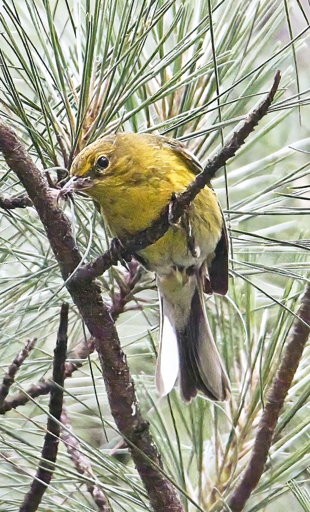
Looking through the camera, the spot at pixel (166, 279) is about 38.1 cm away.
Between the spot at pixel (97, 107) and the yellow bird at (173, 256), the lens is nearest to the spot at pixel (97, 107).
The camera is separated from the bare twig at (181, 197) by 27.7 cm.
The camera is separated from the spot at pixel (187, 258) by 37.8 cm.
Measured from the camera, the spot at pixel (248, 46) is 34.8 cm away.
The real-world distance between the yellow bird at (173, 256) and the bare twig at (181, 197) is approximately 9.9 cm.
